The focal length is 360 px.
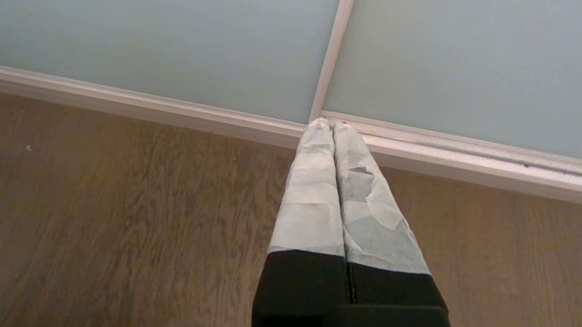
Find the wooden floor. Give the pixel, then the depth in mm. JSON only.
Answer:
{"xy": [105, 216], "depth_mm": 711}

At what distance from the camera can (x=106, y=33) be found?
553mm

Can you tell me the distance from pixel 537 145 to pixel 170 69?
719 mm

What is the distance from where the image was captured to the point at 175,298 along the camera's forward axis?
2.195ft

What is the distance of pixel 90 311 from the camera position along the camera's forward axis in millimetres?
647

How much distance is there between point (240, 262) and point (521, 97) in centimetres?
57.4

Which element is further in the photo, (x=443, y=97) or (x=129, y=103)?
(x=129, y=103)

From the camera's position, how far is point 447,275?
2.450 ft

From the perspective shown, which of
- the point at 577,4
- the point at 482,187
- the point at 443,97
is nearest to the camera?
the point at 577,4

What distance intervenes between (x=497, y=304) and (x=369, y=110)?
48.6 cm

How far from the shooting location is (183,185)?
0.75 m

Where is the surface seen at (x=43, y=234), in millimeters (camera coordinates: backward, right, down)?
(-687, -473, 135)

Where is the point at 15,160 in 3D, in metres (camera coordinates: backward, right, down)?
(-0.734, -0.564, -0.005)

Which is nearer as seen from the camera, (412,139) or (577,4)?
(577,4)

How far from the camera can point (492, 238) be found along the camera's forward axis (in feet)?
2.58

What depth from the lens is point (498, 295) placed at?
74.1cm

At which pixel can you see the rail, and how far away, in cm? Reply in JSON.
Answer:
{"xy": [497, 163], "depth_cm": 75.6}

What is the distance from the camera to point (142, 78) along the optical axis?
0.67 m

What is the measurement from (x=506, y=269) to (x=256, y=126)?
0.62 m
